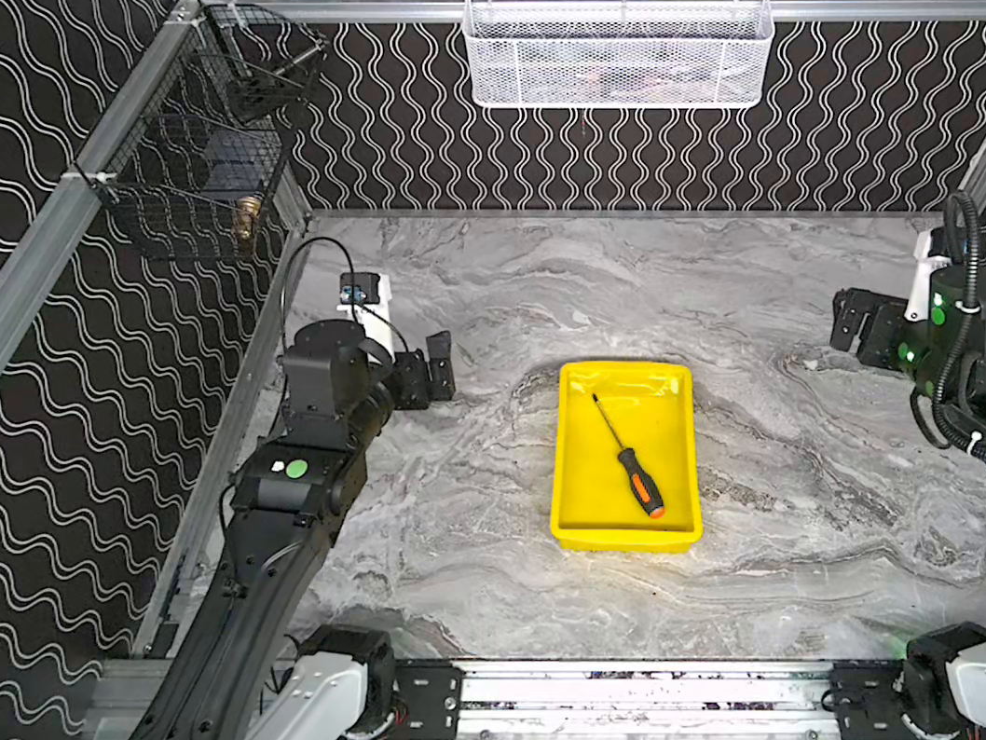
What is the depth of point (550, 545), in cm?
87.0
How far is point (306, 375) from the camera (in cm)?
55.1
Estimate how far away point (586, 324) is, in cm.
108.5
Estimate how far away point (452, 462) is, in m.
0.94
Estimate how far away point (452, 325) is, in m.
1.08
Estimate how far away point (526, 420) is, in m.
0.98
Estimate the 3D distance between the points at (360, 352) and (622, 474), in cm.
46.1
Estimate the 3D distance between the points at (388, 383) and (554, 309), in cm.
46.2
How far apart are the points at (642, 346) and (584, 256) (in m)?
0.20
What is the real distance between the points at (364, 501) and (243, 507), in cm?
41.4
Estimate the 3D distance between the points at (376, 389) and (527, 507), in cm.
33.9
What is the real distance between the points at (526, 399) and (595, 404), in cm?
10.1
